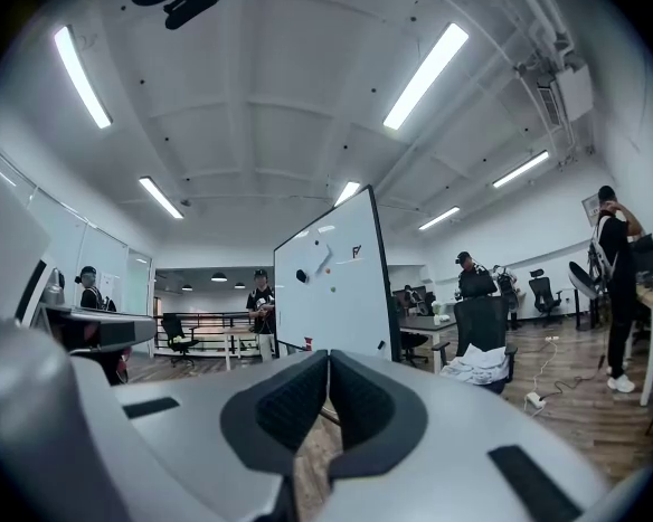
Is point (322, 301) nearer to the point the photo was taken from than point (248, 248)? Yes
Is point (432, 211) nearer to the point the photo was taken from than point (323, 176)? No
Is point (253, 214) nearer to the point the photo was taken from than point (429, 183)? No
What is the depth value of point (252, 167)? 302cm
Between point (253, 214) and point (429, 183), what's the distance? 458cm
